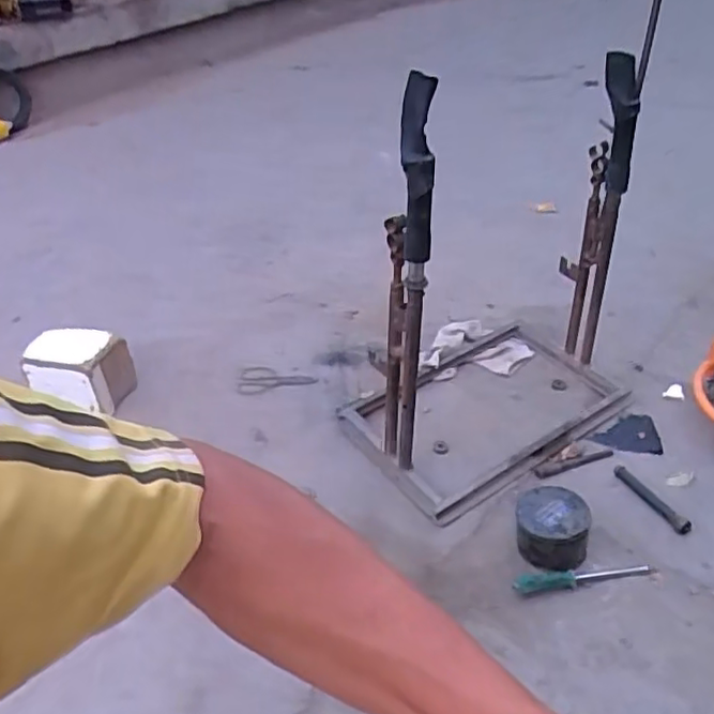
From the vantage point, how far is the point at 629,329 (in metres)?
1.781

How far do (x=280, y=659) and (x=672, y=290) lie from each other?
1760 mm

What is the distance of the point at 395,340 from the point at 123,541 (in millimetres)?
905

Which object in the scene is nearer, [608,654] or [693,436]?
[608,654]

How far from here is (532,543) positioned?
46.43 inches

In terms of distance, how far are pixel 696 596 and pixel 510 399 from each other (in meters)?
0.556

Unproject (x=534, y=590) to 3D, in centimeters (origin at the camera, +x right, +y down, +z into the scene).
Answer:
(29.8, 39.1, 115.0)

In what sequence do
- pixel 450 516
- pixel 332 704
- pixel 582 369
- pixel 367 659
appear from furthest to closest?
pixel 582 369 > pixel 450 516 > pixel 332 704 > pixel 367 659

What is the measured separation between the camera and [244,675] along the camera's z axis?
1.069 metres

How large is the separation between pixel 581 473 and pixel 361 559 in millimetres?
1092

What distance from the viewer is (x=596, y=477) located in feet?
4.357

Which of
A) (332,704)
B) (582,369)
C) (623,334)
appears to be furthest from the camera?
(623,334)

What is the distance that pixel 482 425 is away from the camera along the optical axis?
1487 millimetres

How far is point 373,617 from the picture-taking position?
0.337m

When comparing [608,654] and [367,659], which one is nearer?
[367,659]

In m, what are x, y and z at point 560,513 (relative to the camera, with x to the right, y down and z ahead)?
(0.350, 0.269, 1.178)

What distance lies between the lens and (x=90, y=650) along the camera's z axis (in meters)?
1.105

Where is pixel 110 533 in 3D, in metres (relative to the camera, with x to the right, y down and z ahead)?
(-0.108, 0.077, 0.300)

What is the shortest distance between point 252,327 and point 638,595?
122.3cm

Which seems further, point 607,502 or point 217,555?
point 607,502

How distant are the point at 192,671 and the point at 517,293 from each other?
1283mm

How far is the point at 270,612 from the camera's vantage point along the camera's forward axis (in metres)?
0.347

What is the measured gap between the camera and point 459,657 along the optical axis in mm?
333
